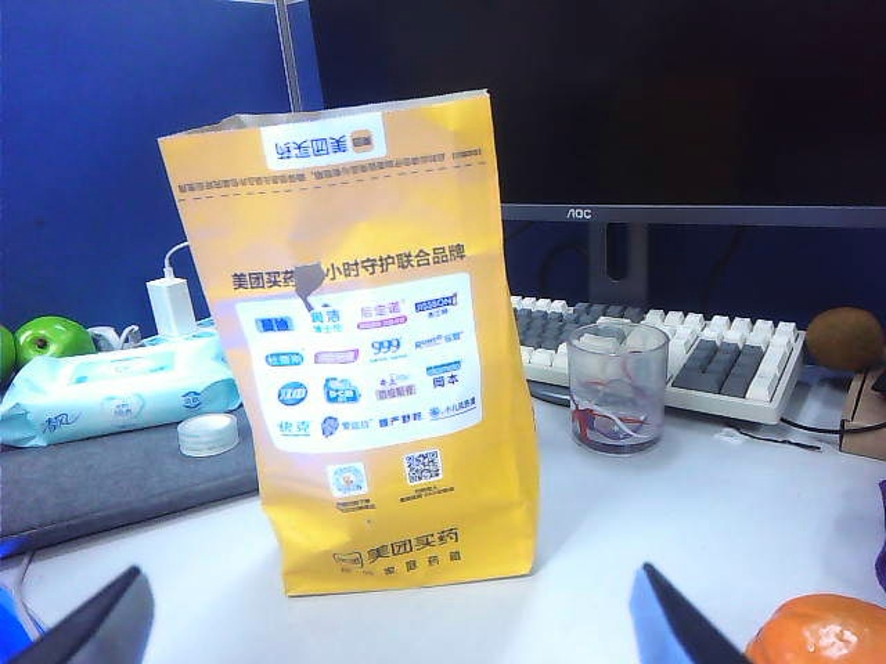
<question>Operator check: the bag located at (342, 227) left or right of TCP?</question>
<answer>Left.</answer>
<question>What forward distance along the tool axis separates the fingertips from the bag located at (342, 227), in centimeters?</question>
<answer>21.2 centimeters.</answer>
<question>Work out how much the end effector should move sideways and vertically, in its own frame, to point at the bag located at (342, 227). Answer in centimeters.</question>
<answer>4.6 centimeters to the left; 3.1 centimeters down.</answer>
